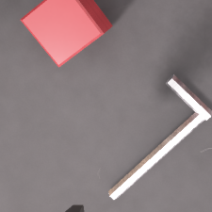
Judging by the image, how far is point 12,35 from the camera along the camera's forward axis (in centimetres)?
22.8

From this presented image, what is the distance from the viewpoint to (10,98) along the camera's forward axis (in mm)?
242

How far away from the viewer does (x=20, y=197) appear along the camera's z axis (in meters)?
0.266

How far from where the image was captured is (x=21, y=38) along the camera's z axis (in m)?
0.228

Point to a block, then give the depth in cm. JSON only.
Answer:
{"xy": [66, 22], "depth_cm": 18.9}

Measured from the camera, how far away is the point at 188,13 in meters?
0.205

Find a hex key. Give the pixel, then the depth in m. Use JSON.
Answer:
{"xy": [170, 139], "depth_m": 0.226}
